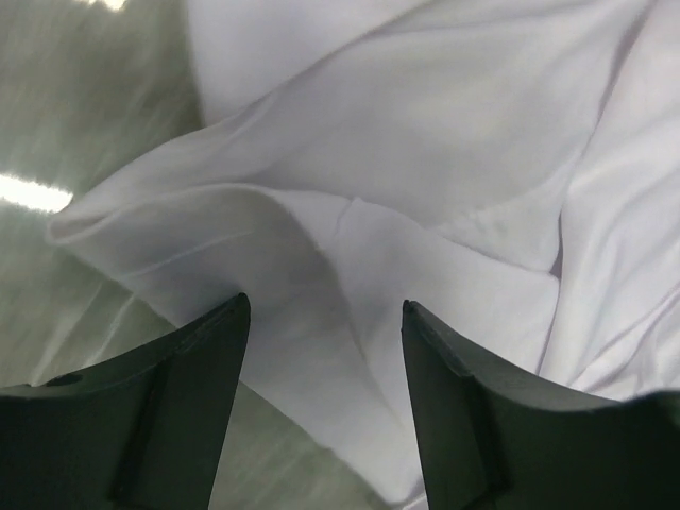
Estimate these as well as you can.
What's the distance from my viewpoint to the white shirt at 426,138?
~150 mm
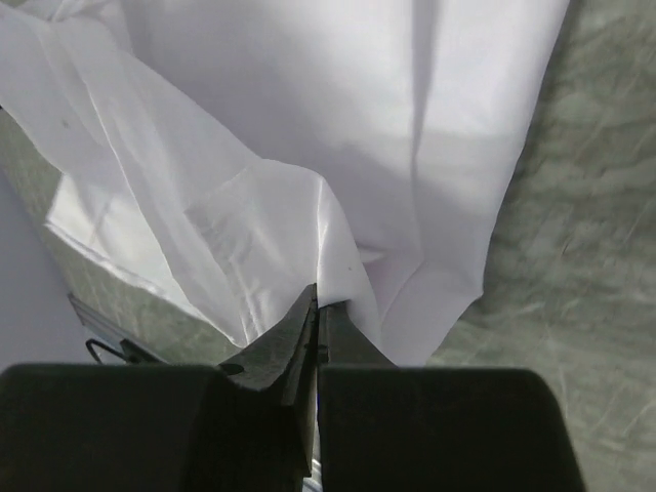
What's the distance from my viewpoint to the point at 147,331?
~565 mm
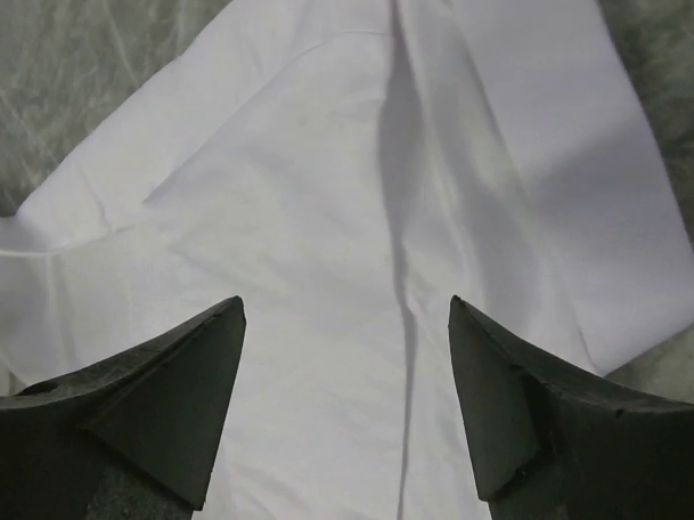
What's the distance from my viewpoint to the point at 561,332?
~206 mm
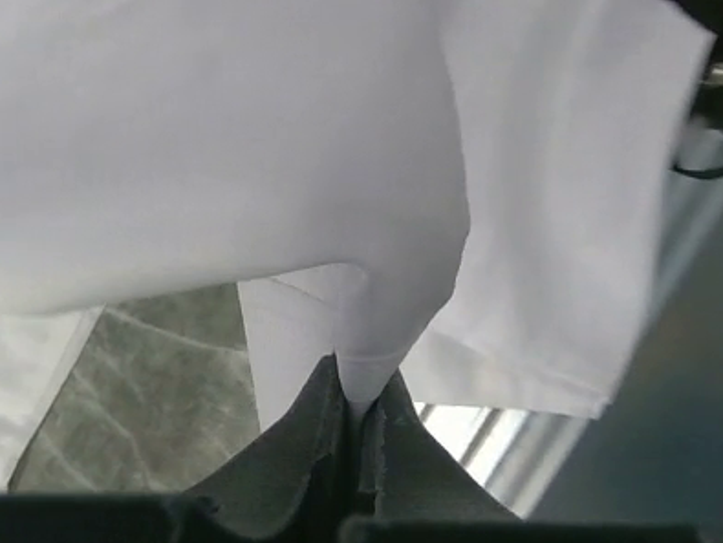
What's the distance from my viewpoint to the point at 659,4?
~288 mm
